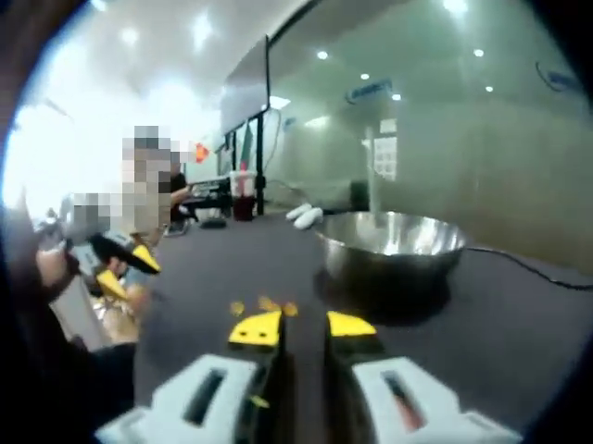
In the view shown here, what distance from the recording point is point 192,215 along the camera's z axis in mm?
1663

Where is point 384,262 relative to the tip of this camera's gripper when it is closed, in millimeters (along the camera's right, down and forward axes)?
(54, -25, 22)

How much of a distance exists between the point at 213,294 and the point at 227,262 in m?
0.113

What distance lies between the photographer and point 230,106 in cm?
90.7

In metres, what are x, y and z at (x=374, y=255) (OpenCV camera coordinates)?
(0.056, 0.025, 0.151)

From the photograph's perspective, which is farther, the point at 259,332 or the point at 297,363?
the point at 297,363

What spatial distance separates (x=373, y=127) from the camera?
0.662 meters

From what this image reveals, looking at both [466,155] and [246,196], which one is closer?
[466,155]

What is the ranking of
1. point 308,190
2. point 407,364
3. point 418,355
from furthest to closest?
point 308,190 → point 418,355 → point 407,364

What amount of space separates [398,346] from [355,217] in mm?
210

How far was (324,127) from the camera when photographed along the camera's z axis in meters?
0.900

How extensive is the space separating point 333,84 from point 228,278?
96.3 cm

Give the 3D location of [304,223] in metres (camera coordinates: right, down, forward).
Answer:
(-0.005, -0.005, 0.572)

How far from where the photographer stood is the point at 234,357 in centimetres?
5.4

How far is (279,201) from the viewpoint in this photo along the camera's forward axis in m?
1.414

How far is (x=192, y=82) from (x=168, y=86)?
0.393m

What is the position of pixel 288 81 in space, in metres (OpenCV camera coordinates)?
(-0.120, -0.997, 1.084)

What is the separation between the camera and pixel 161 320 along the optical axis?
162 millimetres

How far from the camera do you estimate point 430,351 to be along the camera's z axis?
0.129 meters

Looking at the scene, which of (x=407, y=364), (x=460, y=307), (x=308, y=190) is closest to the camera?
(x=407, y=364)

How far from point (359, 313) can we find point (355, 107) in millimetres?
805

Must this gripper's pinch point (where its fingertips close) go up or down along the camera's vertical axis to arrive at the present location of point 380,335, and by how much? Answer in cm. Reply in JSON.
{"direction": "down", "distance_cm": 5.7}

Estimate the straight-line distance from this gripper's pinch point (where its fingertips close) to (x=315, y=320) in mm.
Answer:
83

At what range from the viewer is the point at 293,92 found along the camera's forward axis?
3.488ft

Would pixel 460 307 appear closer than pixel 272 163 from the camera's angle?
Yes

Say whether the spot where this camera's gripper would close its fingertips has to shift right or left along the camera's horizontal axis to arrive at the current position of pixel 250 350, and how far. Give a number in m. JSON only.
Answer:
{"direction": "left", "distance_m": 0.032}

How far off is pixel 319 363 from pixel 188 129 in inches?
139.04
